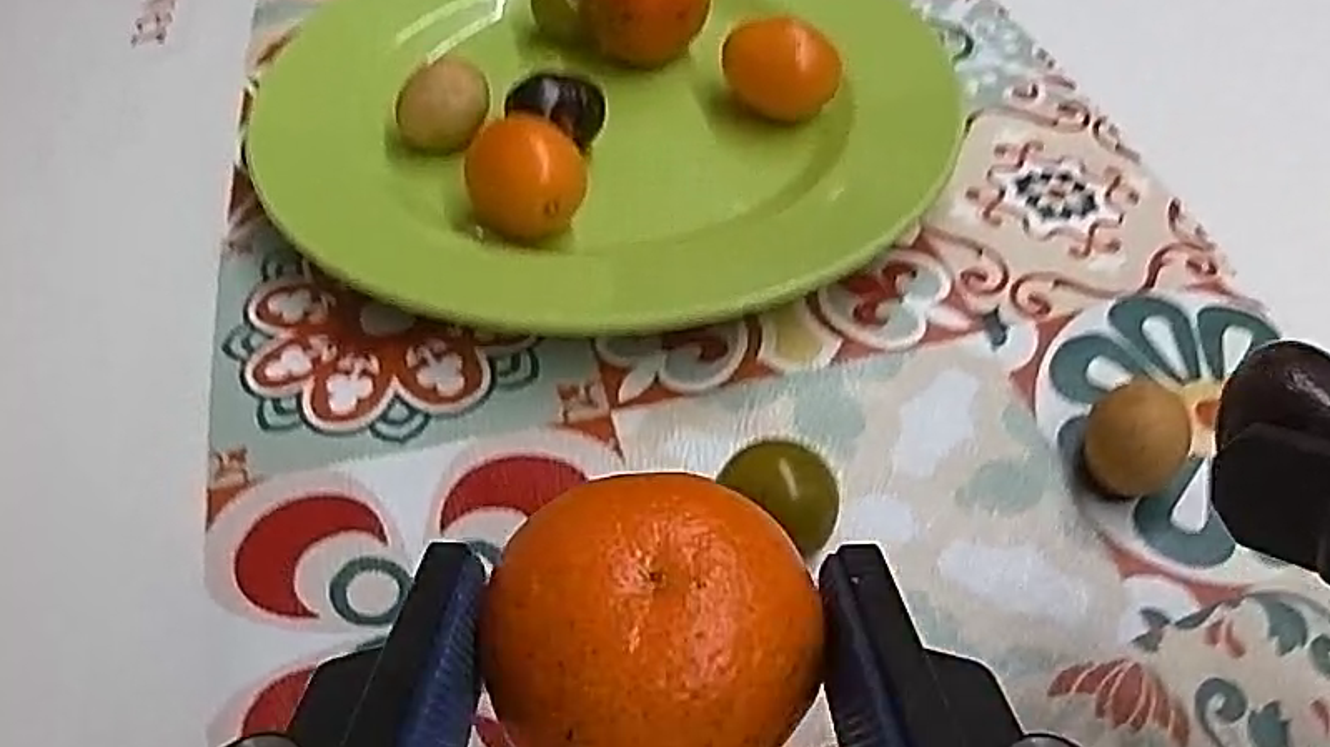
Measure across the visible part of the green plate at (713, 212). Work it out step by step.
Real span: about 21.3 cm
Edges: (244, 140), (963, 110)
Span in the image = sqrt((963 - 244)^2 + (140 - 110)^2) = 720 px
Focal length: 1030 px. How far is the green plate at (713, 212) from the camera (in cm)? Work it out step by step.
Depth = focal length * real span / span in the image = 1030 * 21.3 / 720 = 30.5 cm
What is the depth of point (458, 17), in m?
0.35
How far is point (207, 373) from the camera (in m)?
0.25
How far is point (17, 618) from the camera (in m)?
0.20
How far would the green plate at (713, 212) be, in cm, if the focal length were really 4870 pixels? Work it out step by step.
Depth = focal length * real span / span in the image = 4870 * 21.3 / 720 = 144.1 cm
